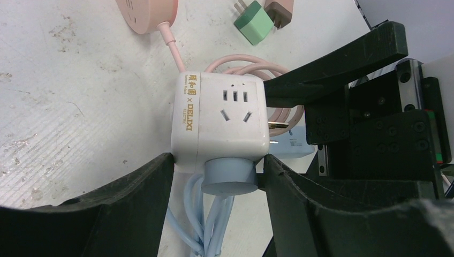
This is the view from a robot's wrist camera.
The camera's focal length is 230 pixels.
which direction should the gripper slide sideways so it gets farther from the green plug?
Answer: left
Given the location of the green plug at [254, 24], what camera-frame translation (left/right, up/down, forward/back) would bring the white adapter at [219, 126] to it? (in centimetres)
Answer: right: 4.3 / up: 14.6 / forward: 18.8
